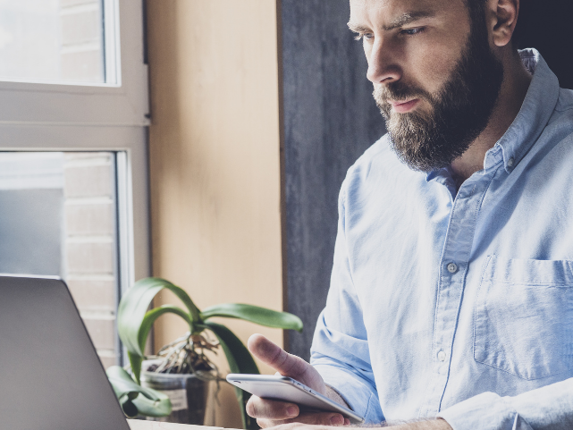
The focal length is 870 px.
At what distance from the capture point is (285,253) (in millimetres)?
2196

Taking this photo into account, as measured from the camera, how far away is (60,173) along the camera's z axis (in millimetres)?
2218

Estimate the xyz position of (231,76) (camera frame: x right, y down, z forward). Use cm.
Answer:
(-14, -36, 223)

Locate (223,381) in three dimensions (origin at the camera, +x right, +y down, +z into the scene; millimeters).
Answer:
(-156, 412, 2159)

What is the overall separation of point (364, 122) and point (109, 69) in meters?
0.71

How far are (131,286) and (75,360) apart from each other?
1.34 m

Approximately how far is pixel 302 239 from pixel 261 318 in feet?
0.85

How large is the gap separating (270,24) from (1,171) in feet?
2.47

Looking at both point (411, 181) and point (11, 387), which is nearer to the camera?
point (11, 387)

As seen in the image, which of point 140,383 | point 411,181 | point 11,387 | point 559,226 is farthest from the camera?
point 140,383

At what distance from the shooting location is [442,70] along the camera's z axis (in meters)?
1.37

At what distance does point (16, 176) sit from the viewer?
6.93ft

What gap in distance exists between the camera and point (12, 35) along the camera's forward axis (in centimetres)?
210

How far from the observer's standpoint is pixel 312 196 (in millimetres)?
2165

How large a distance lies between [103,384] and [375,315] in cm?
70

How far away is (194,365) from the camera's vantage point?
2086mm

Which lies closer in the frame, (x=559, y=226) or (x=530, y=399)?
(x=530, y=399)

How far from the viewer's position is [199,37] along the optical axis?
228cm

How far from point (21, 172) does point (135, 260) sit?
0.41m

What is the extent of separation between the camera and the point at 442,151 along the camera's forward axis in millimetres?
1405

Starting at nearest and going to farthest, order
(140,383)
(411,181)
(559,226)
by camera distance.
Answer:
(559,226) < (411,181) < (140,383)

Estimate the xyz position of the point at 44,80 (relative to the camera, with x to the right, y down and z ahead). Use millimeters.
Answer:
(-601, -333, 2124)
